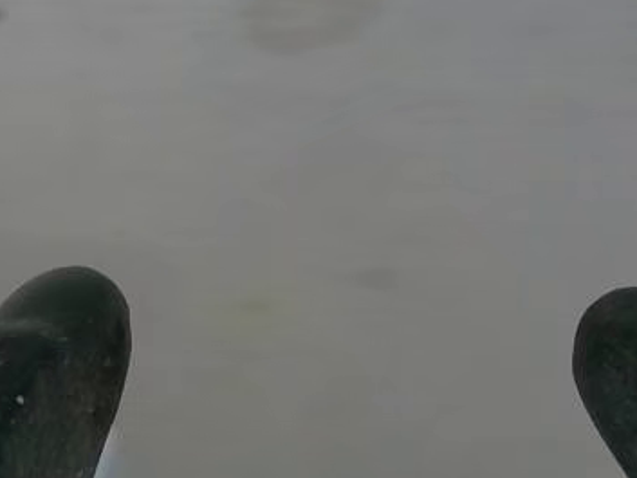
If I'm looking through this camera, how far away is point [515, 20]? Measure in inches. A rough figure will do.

About 15 in

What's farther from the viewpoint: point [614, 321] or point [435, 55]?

Point [435, 55]

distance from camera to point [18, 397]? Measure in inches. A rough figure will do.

About 3 in

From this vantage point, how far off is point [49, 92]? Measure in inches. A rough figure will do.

About 17 in

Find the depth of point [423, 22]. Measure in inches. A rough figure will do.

About 16 in

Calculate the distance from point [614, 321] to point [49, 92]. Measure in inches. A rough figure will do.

About 16 in

